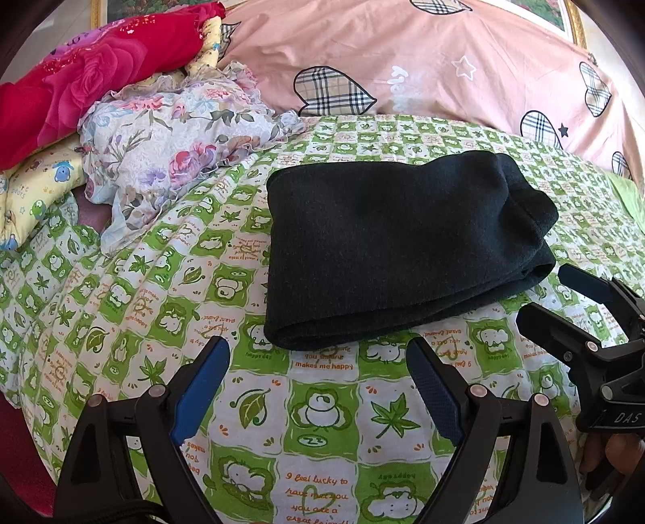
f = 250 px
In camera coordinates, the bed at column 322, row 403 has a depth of 12.4 cm.
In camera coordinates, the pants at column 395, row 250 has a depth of 14.0 cm.
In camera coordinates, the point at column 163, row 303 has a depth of 18.1 cm.
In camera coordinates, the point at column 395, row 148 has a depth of 36.0 cm.
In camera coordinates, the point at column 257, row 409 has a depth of 12.3 cm.
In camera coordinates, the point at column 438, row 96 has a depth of 39.0 cm.
